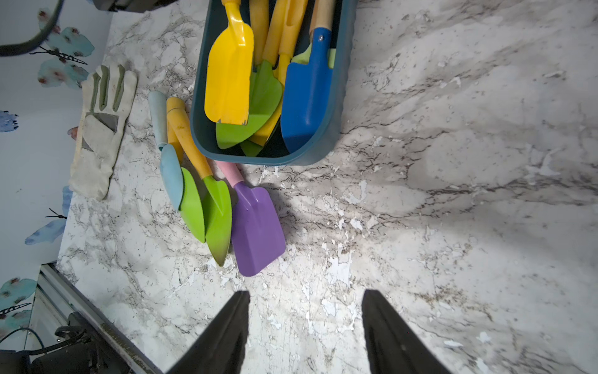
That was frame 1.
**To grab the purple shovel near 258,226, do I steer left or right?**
Left.

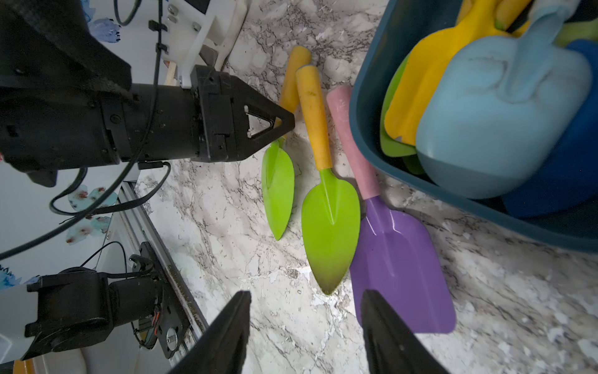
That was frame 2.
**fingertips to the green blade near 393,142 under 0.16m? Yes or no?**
Yes.

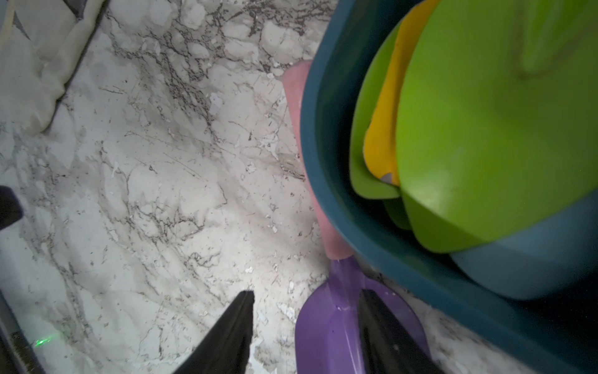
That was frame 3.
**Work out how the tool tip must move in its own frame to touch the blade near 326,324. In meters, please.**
0.015m right, then 0.036m down, then 0.014m forward.

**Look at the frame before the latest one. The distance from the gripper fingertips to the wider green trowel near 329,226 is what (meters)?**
0.126m.

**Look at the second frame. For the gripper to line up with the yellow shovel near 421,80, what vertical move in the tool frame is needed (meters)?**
0.083m up.

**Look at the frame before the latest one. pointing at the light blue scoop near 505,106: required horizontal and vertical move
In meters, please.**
0.115m right, then 0.072m up.

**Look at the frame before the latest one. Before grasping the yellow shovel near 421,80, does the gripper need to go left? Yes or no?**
No.

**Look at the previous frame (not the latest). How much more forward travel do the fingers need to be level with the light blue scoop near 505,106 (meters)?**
0.063m.

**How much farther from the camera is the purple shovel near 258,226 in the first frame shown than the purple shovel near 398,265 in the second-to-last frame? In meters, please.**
0.073m.

